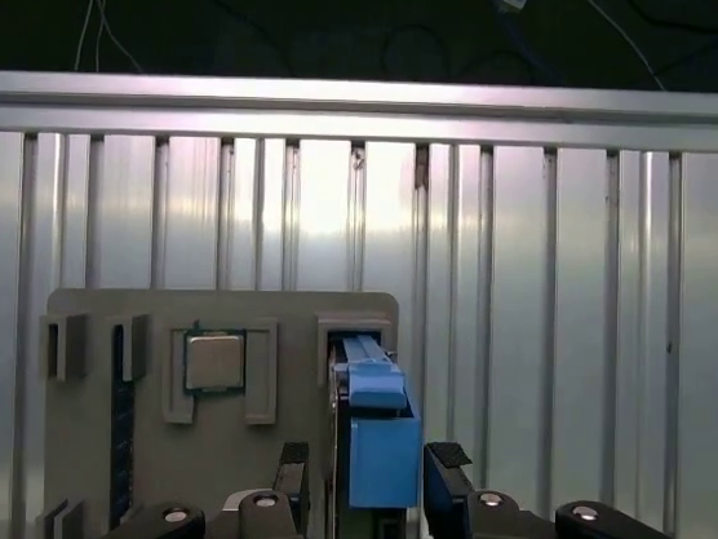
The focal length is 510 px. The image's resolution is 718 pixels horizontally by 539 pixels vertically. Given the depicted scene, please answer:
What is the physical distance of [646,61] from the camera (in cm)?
120.7

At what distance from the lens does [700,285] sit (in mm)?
331

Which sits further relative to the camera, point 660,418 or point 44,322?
point 660,418

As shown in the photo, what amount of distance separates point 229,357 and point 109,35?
1118mm

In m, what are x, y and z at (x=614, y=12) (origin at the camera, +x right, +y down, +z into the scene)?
(0.589, -0.594, 1.198)

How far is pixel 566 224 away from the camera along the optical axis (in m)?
0.326

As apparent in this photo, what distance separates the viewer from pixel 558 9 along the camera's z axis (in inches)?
46.62

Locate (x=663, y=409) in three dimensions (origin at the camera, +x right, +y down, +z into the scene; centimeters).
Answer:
(19.1, 8.8, 32.8)

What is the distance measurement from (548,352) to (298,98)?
220 mm

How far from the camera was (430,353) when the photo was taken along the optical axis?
317mm

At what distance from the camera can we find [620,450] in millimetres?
325

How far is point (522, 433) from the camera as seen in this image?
321mm

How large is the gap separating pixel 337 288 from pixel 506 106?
0.154 meters

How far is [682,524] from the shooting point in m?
0.327

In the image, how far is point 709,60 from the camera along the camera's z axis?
4.008ft

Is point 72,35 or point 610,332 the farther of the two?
point 72,35

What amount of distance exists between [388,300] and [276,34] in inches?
39.77

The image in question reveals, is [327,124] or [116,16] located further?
[116,16]

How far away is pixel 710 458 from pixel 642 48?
1.164 m

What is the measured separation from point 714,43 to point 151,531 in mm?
1536

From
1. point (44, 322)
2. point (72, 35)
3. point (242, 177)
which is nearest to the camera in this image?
point (44, 322)

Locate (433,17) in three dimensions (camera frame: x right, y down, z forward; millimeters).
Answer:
(167, -569, 1158)

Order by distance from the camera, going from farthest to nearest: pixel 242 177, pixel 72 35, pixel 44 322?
pixel 72 35
pixel 242 177
pixel 44 322
